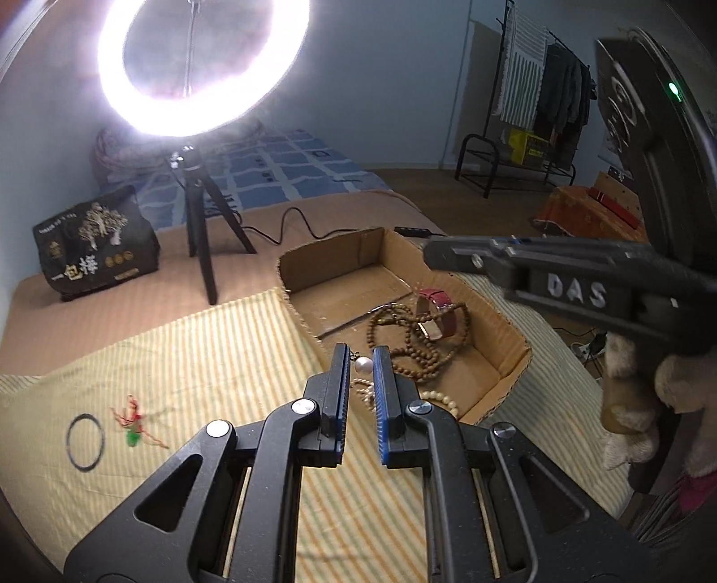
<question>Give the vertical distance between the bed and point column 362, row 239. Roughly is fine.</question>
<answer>6 centimetres</answer>
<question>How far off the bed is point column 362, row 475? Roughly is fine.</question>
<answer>0 centimetres</answer>
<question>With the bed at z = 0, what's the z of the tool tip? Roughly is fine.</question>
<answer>14 centimetres</answer>
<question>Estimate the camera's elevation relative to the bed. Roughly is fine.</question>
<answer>25 centimetres</answer>
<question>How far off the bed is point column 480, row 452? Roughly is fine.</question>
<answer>17 centimetres</answer>
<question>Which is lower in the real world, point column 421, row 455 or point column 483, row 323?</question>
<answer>Point column 483, row 323</answer>
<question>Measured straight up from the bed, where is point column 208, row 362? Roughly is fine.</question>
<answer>0 centimetres</answer>
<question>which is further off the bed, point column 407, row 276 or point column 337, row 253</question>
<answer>Point column 337, row 253</answer>
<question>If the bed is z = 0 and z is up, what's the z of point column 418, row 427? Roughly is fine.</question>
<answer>17 centimetres</answer>
